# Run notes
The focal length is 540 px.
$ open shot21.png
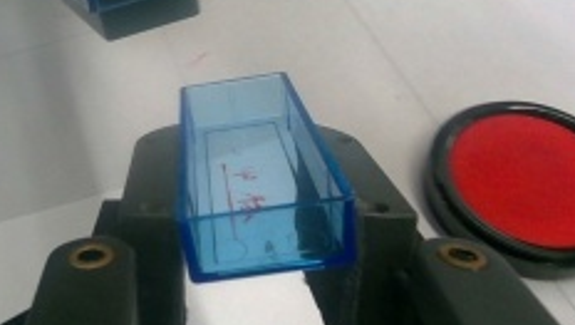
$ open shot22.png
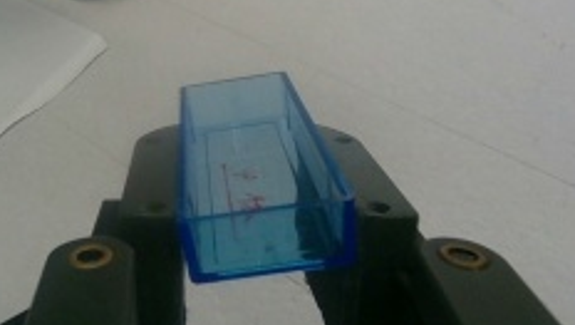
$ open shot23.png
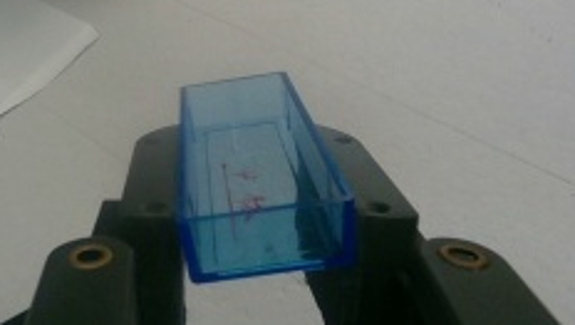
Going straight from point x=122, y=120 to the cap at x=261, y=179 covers 6.4 inches.
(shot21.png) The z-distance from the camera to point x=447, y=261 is 3.0 inches.
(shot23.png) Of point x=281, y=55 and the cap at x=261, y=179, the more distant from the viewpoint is point x=281, y=55.
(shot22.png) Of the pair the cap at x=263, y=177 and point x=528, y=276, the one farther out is point x=528, y=276.
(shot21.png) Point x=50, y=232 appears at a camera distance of 7.8 inches.
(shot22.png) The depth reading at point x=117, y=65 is 10.1 inches.
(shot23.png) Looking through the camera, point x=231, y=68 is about 9.9 inches away.
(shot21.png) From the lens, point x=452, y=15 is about 10.6 inches away.
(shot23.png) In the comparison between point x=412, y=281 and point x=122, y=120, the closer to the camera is point x=412, y=281.
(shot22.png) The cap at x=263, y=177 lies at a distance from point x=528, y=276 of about 5.7 inches.
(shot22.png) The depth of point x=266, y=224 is 3.1 inches.
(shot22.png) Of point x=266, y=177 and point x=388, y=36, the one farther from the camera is point x=388, y=36.
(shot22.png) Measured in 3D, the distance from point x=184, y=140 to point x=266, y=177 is 0.9 inches.
